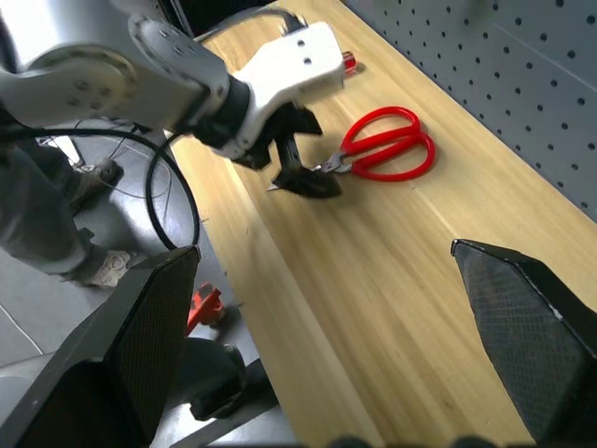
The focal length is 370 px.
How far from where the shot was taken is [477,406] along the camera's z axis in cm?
25.3

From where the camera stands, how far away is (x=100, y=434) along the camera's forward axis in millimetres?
61

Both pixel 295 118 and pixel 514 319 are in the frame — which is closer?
pixel 514 319

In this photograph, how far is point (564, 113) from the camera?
0.271 metres

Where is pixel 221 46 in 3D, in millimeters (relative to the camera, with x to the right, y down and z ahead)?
(-99, -240, 491)

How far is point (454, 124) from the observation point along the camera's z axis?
0.360 meters

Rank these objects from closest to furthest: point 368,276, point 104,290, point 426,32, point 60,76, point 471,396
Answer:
point 60,76, point 471,396, point 368,276, point 426,32, point 104,290

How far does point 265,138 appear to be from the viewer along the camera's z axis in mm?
283

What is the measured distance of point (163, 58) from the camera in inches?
8.29

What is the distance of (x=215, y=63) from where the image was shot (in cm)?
24.5

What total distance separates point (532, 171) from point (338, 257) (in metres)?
0.190

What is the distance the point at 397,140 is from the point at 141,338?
336 millimetres

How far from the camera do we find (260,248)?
334mm

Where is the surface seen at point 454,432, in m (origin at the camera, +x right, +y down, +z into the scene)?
(0.109, 0.142, 0.248)

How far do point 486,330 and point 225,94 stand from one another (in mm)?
219

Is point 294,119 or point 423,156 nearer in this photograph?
point 294,119

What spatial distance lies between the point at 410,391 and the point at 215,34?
0.494m

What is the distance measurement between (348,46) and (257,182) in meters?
0.214

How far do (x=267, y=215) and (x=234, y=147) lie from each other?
0.090m

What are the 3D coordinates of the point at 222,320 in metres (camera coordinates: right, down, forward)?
(-0.198, 0.264, 1.008)

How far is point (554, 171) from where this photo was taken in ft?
1.002

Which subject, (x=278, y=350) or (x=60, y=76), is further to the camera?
(x=278, y=350)

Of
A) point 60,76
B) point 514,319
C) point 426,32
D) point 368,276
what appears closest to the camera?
point 514,319
